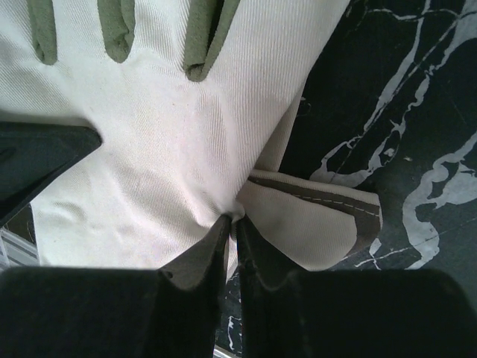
how far till the fingertips are even with the glove
Measure in cm.
2 cm.
Do you need to move left to be aligned with the glove?
[A] No [B] Yes
[B] Yes
